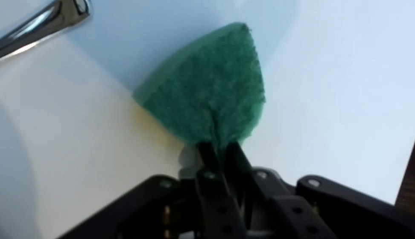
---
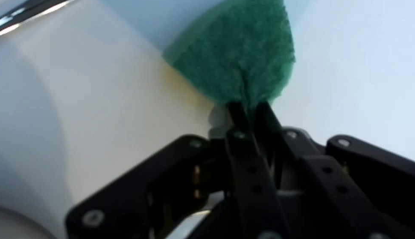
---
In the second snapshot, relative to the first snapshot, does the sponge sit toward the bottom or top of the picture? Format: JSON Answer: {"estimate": "top"}
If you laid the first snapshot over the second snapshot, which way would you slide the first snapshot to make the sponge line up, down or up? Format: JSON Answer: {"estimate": "up"}
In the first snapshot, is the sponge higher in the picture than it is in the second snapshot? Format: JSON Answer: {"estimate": "no"}
